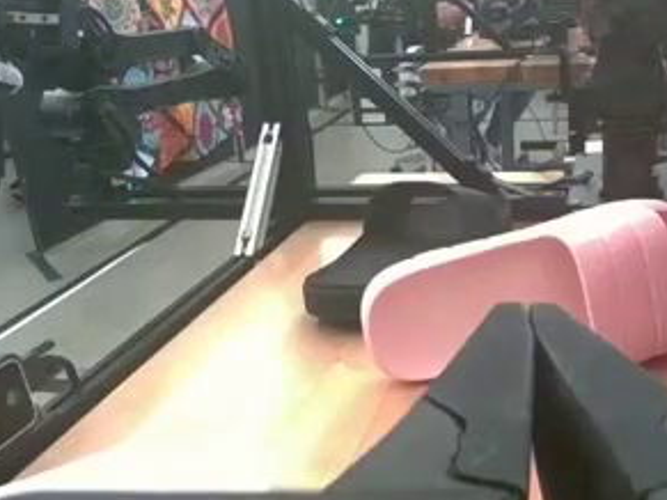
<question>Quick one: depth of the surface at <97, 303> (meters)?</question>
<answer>3.188 m, roughly.</answer>
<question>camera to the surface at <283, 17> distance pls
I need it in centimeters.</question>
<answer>That's 77.8 cm.</answer>
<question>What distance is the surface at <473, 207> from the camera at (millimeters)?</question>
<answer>I'd say 644 mm.</answer>
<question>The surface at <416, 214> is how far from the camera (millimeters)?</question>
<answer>The depth is 669 mm.</answer>
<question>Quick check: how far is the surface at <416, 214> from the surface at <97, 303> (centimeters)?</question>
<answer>Straight line: 271.9 cm.</answer>
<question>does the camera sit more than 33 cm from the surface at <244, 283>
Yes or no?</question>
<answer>yes</answer>
